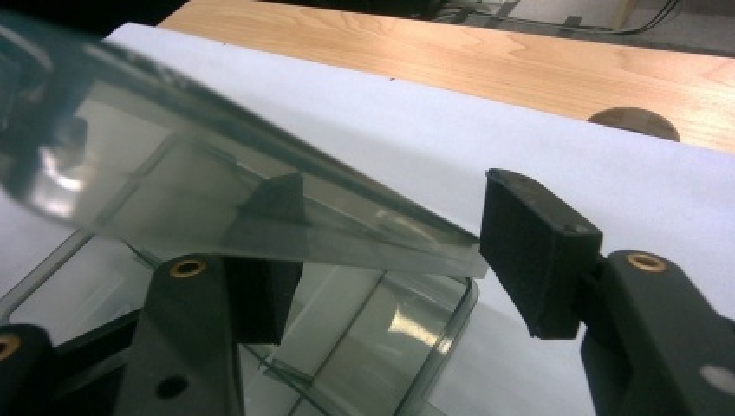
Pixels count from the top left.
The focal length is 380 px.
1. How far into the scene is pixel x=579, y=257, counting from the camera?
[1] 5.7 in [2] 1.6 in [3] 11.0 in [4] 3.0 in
[4] 3.0 in
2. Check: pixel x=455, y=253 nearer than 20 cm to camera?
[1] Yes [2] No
[1] Yes
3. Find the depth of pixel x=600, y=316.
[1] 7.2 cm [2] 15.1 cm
[1] 7.2 cm
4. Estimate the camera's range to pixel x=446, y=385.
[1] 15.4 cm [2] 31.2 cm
[1] 15.4 cm
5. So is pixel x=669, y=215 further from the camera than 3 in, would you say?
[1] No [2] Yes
[2] Yes
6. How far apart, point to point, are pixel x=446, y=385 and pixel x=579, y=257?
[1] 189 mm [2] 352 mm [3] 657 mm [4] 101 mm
[4] 101 mm
